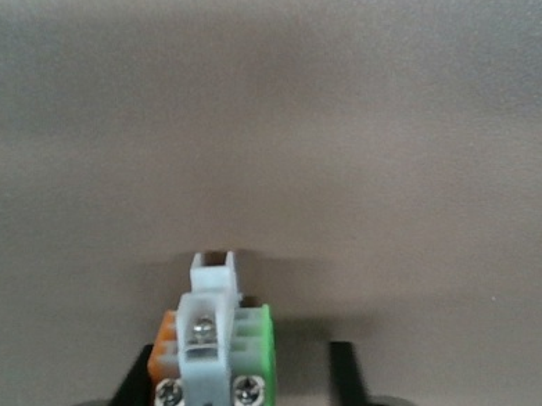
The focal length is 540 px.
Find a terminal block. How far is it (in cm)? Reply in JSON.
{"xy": [212, 360], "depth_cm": 12.3}
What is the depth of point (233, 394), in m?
0.129
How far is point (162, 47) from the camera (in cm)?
13.4
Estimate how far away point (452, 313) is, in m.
0.159
